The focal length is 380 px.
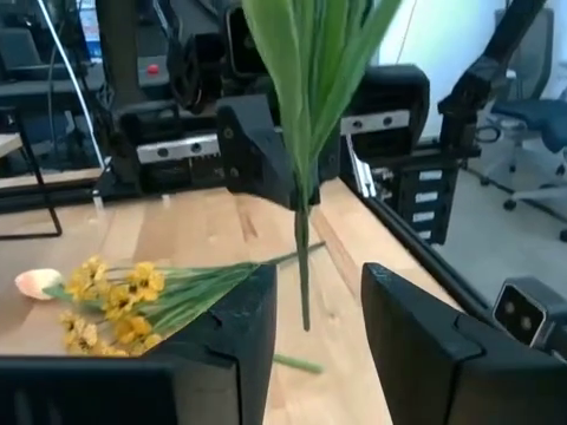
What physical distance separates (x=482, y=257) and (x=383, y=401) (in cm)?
186.6

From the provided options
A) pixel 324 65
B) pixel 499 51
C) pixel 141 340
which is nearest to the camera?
pixel 324 65

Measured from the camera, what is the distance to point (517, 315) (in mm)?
310

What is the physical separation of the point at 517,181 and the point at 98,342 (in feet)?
9.841

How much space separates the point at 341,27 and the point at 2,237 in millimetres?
592

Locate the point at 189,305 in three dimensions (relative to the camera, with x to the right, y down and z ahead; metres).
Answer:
(-0.091, 0.090, 0.367)

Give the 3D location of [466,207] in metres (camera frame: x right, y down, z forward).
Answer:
(1.150, -0.034, 2.432)

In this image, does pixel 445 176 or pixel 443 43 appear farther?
pixel 443 43

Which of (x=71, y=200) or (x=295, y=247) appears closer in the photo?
(x=295, y=247)

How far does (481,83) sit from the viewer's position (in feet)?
2.334

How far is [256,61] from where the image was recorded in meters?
0.236

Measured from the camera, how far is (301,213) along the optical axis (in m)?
0.177

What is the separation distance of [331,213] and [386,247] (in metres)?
0.115

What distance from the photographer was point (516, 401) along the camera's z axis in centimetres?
4.6

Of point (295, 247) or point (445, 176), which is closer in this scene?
point (295, 247)

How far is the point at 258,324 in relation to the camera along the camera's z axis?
2.88 inches

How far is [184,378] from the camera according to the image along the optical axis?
37 millimetres

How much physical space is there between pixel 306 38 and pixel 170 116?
130mm

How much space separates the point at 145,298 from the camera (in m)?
0.337

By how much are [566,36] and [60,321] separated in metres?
3.357

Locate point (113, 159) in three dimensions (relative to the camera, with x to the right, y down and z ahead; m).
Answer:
(-0.278, -0.086, 0.619)

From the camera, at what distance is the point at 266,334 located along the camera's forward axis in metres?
0.083

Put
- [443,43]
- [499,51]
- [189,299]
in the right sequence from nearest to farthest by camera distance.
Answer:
[189,299], [499,51], [443,43]
